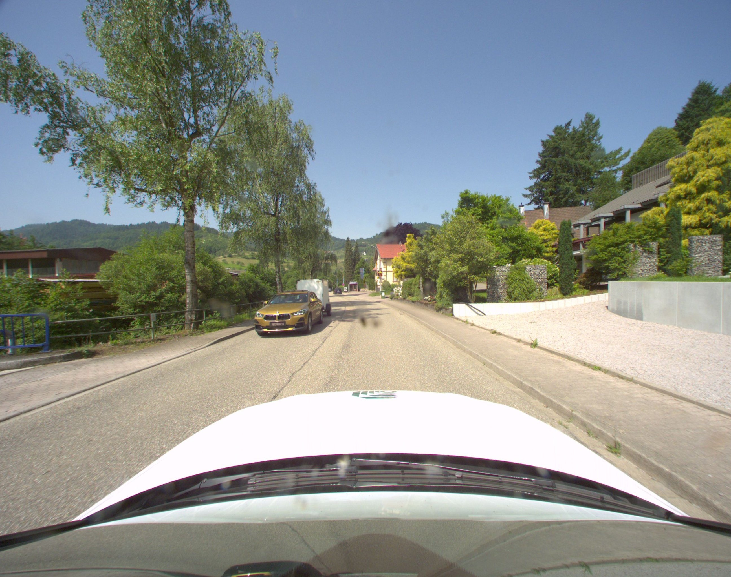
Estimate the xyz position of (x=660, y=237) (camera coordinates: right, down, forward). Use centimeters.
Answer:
(1233, -209, 1161)

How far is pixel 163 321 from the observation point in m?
19.2

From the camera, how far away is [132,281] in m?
19.1

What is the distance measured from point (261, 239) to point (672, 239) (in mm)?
22199

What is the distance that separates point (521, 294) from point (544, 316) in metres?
2.62

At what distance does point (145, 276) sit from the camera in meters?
18.0

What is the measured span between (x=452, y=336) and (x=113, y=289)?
859 inches

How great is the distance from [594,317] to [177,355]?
12601 millimetres

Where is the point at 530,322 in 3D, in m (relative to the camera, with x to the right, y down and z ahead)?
(5.42, 1.18, 9.25)

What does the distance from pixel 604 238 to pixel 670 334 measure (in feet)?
24.8

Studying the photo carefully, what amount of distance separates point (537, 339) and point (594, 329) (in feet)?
7.16

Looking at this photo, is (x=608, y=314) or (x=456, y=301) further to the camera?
(x=456, y=301)

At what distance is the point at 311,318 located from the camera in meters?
9.95

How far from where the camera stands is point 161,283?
20081 millimetres

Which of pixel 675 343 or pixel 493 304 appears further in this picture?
pixel 493 304

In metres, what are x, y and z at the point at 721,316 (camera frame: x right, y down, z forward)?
(8.05, 0.66, 6.28)

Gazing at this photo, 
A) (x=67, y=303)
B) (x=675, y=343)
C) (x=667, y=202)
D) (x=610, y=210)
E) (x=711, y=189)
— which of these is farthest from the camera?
(x=610, y=210)

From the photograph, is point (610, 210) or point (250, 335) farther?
point (610, 210)

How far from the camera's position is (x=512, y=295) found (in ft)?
41.9

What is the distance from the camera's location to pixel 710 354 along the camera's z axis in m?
4.92

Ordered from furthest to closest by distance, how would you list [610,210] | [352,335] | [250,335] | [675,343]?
[610,210]
[250,335]
[352,335]
[675,343]

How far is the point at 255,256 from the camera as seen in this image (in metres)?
22.7

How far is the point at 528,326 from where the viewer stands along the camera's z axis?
8494 millimetres
